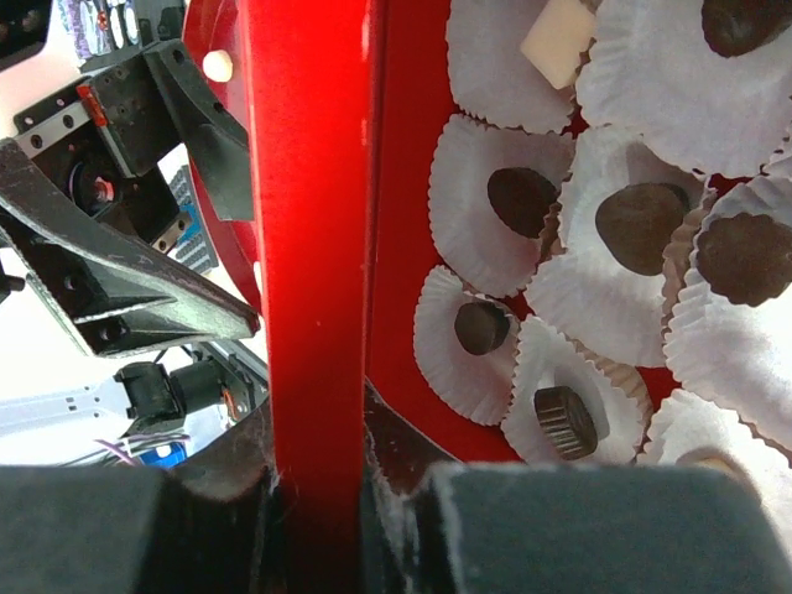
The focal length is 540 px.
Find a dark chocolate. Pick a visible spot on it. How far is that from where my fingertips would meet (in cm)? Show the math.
Where the fingertips would meet: pixel (325, 369), depth ≈ 14.9 cm
Dark chocolate: pixel (750, 253), depth ≈ 17.4 cm
Forward = object depth - fingertip depth = 17.4 - 14.9 = 2.5 cm
Right of the fingertips ≈ 14.0 cm
Down from the fingertips ≈ -3.5 cm
Distance = √(forward² + right² + down²) = √(2.5² + 14.0² + (-3.5)²) = 14.6 cm
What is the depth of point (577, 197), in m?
0.214
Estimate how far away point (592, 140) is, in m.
0.205
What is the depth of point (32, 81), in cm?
23.4
